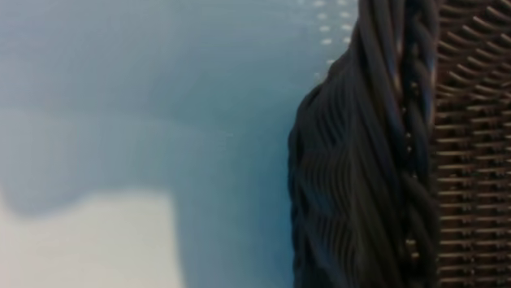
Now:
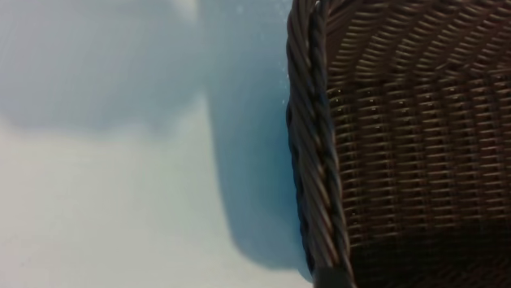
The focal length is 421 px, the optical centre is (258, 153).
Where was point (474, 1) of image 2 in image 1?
out of view
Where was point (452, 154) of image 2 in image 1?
out of view
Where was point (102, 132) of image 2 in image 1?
out of view
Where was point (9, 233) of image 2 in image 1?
out of view
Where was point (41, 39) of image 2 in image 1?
out of view
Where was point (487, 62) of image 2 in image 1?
out of view
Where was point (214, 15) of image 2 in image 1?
out of view
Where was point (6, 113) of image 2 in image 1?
out of view
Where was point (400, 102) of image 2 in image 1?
out of view
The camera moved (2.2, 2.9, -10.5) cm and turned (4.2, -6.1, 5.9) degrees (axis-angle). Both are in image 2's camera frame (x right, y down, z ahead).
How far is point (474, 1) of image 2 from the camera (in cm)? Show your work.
In image 1: out of view, so can't triangulate
Depth ≈ 18.6 cm
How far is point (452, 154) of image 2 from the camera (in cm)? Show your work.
In image 1: out of view, so can't triangulate
Depth ≈ 23.4 cm
